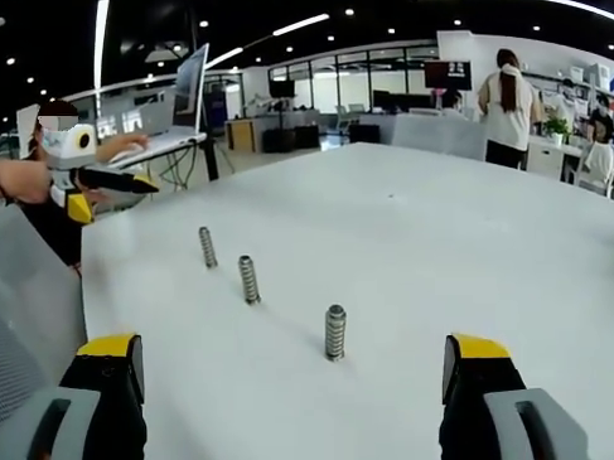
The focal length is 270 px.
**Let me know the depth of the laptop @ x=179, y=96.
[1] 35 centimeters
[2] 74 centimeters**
[2] 74 centimeters

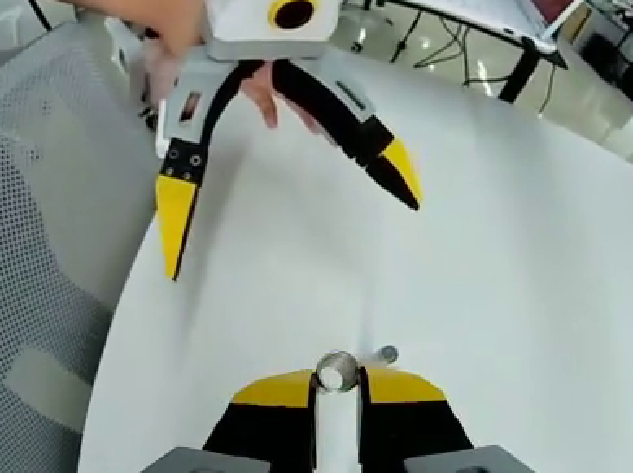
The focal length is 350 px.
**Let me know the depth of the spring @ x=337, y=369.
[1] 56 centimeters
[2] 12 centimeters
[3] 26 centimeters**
[2] 12 centimeters

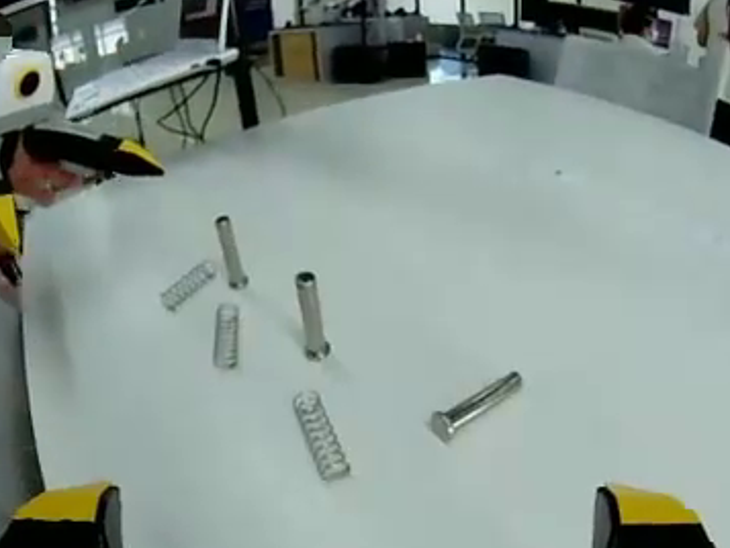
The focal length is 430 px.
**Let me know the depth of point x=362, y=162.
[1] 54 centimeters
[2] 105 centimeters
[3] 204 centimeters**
[1] 54 centimeters

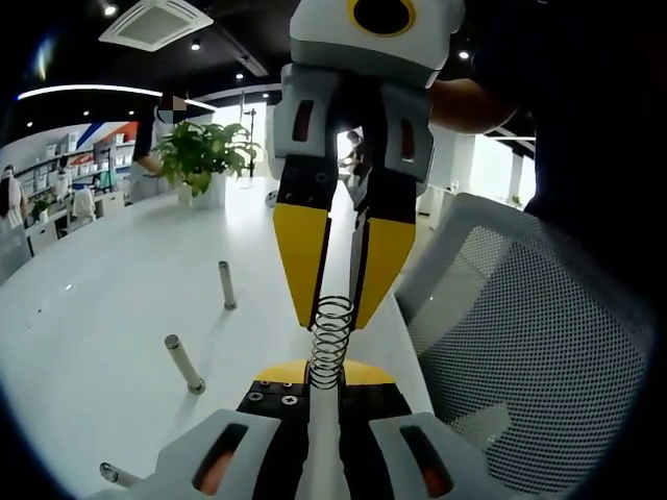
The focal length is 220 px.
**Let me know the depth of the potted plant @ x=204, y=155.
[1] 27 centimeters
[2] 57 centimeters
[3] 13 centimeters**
[2] 57 centimeters

